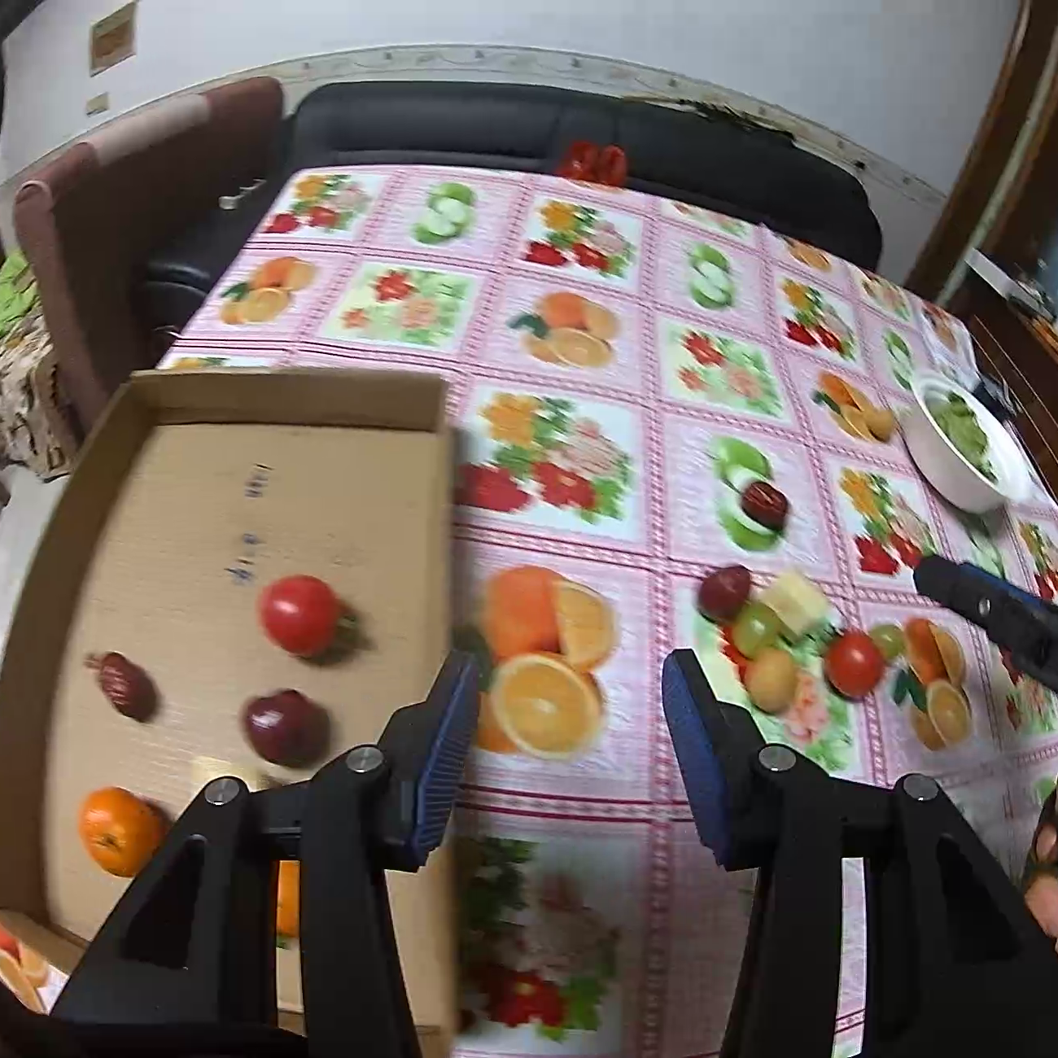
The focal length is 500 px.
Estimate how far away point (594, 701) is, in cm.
20.6
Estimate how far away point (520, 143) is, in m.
1.046
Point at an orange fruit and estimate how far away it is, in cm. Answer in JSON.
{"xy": [547, 706], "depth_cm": 20.1}
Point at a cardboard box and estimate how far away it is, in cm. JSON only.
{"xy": [212, 487], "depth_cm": 21.6}
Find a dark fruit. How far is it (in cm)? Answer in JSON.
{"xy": [723, 592], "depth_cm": 22.6}
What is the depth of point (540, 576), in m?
0.237
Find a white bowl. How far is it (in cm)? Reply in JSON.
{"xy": [945, 468], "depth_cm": 30.5}
